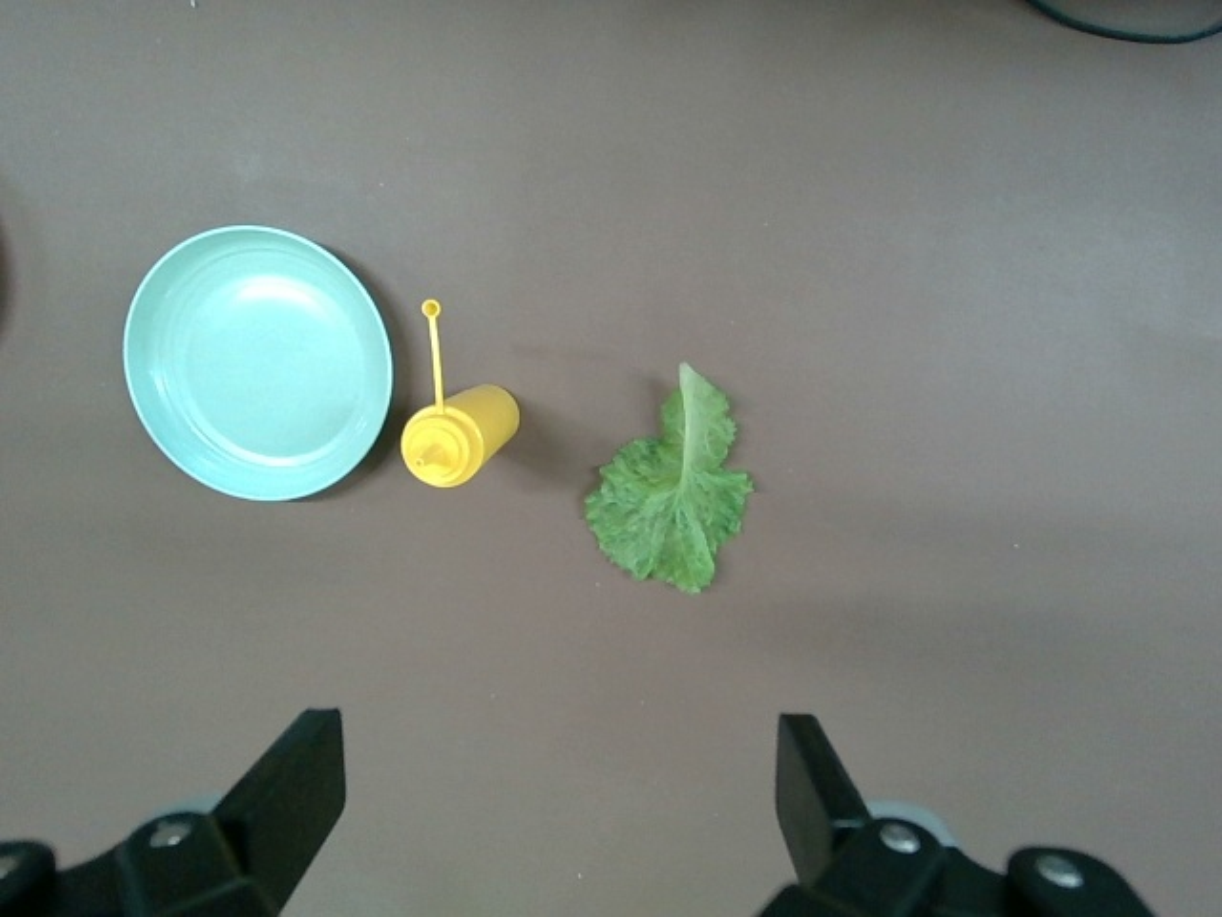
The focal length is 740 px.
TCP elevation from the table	403mm
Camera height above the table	553mm
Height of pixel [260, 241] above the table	21mm
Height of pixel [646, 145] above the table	0mm
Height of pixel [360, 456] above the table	28mm
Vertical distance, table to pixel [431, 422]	149mm
